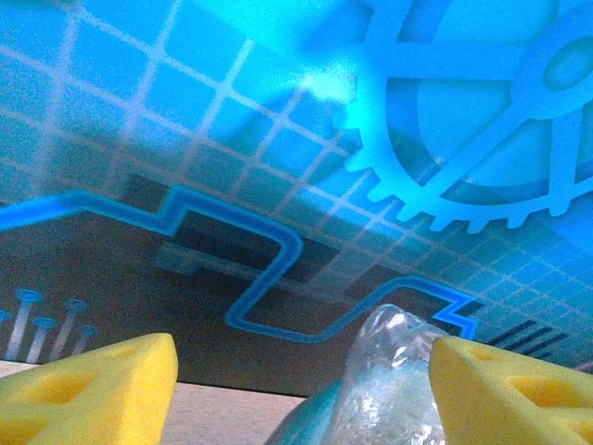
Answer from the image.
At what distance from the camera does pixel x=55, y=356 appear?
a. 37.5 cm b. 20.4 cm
a.
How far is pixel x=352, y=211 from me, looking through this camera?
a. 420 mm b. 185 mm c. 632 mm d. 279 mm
d.
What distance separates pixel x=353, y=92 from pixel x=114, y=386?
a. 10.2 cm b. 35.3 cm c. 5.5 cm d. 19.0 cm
d.
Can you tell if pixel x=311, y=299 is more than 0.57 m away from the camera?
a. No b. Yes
a.
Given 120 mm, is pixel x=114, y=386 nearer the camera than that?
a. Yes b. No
a.
